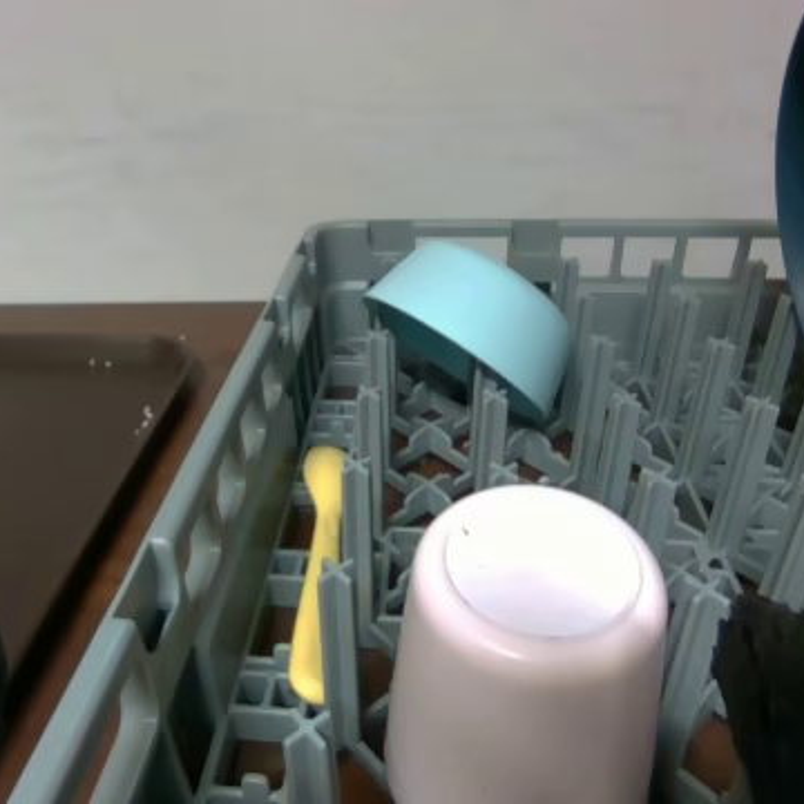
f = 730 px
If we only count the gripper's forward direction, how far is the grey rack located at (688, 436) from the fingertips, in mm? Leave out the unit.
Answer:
260
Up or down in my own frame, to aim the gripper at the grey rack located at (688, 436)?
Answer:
down
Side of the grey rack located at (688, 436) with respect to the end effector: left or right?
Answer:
right
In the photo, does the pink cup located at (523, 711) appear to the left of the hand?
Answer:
no
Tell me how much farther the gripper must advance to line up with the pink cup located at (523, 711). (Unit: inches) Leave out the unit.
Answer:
1.7
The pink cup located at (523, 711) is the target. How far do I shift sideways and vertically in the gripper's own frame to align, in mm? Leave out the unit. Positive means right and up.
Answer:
[39, -57]
